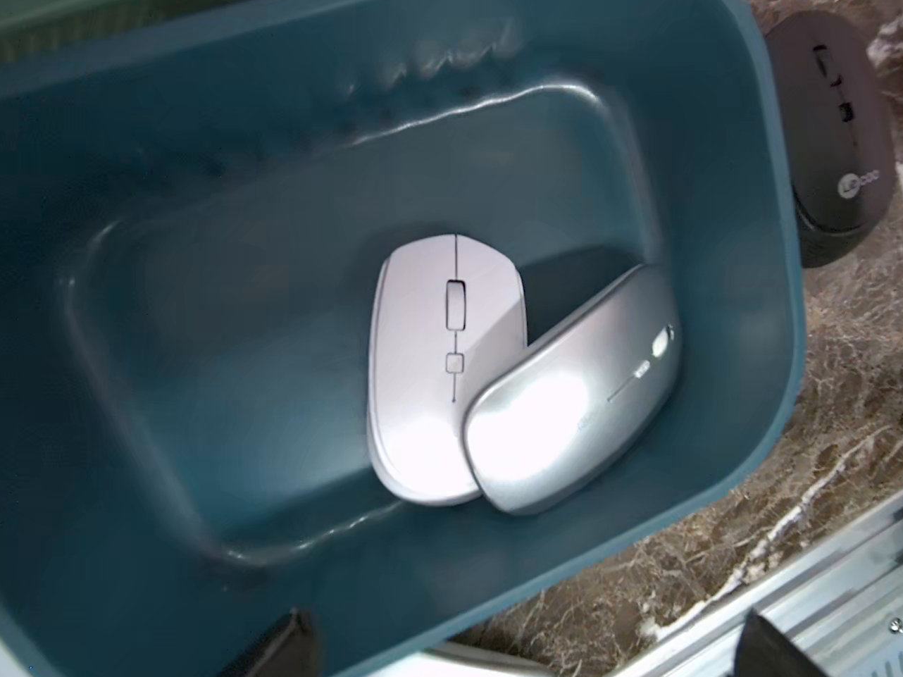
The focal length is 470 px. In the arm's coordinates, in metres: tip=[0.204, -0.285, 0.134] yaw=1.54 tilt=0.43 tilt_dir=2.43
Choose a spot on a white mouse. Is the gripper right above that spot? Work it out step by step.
White mouse: pixel (449, 311)
Where the gripper would land: (458, 485)
Gap right in the image: about -0.001 m
Gap up in the image: about 0.060 m
Image right, in the arm's axes = (cos(yaw), sin(yaw)) = (cos(1.54), sin(1.54)) = (0.031, 1.000)
Image up, in the arm's axes = (-sin(yaw), cos(yaw)) = (-1.000, 0.031)
Move = gap right * image right + gap up * image up = -0.001 * (0.031, 1.000) + 0.060 * (-1.000, 0.031) = (-0.060, 0.001) m
Goal = tip + move = (0.204, -0.285) + (-0.060, 0.001) = (0.144, -0.284) m
Length of the move = sqrt((-0.060)^2 + 0.001^2) = 0.060 m
Lined up (within 0.02 m)? 0.060 >= 0.02, so no
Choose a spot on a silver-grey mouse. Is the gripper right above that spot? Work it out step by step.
Silver-grey mouse: pixel (558, 417)
Where the gripper would land: (458, 485)
Gap right in the image: about 0.034 m
Gap up in the image: about 0.025 m
Image right, in the arm's axes = (cos(yaw), sin(yaw)) = (cos(1.54), sin(1.54)) = (0.031, 1.000)
Image up, in the arm's axes = (-sin(yaw), cos(yaw)) = (-1.000, 0.031)
Move = gap right * image right + gap up * image up = 0.034 * (0.031, 1.000) + 0.025 * (-1.000, 0.031) = (-0.024, 0.035) m
Goal = tip + move = (0.204, -0.285) + (-0.024, 0.035) = (0.180, -0.250) m
Length of the move = sqrt((-0.024)^2 + 0.035^2) = 0.042 m
Lined up (within 0.02 m)? 0.042 >= 0.02, so no
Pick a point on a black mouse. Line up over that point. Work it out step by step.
Black mouse: pixel (835, 112)
Where the gripper would land: (458, 485)
Gap right in the image: about 0.158 m
Gap up in the image: about 0.134 m
Image right, in the arm's axes = (cos(yaw), sin(yaw)) = (cos(1.54), sin(1.54)) = (0.031, 1.000)
Image up, in the arm's axes = (-sin(yaw), cos(yaw)) = (-1.000, 0.031)
Move = gap right * image right + gap up * image up = 0.158 * (0.031, 1.000) + 0.134 * (-1.000, 0.031) = (-0.129, 0.162) m
Goal = tip + move = (0.204, -0.285) + (-0.129, 0.162) = (0.075, -0.123) m
Length of the move = sqrt((-0.129)^2 + 0.162^2) = 0.207 m
Lined up before the move (within 0.02 m)? 0.207 >= 0.02, so no
